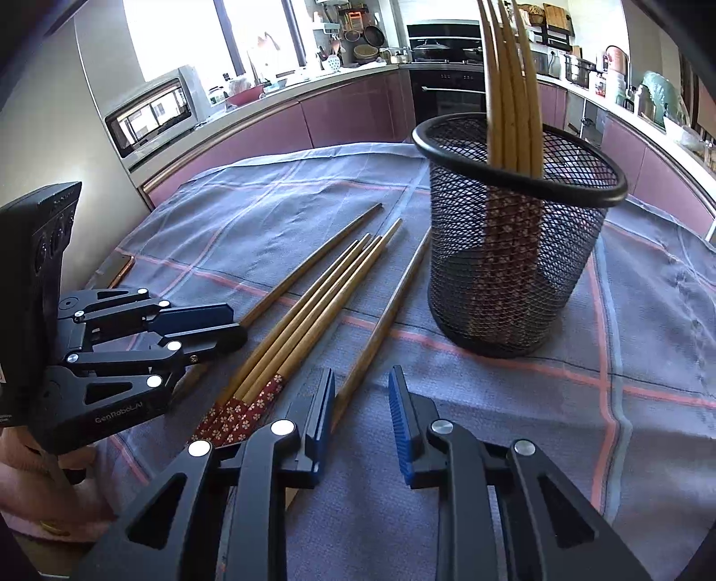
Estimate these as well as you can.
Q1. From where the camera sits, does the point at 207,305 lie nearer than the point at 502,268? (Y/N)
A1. N

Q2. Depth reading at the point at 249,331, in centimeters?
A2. 16.7 cm

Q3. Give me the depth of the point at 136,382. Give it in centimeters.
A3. 8.8 cm

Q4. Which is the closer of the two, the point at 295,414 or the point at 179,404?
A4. the point at 295,414

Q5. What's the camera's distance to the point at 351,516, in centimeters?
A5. 9.3 cm

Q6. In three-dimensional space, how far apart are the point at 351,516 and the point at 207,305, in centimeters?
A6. 14.9 cm

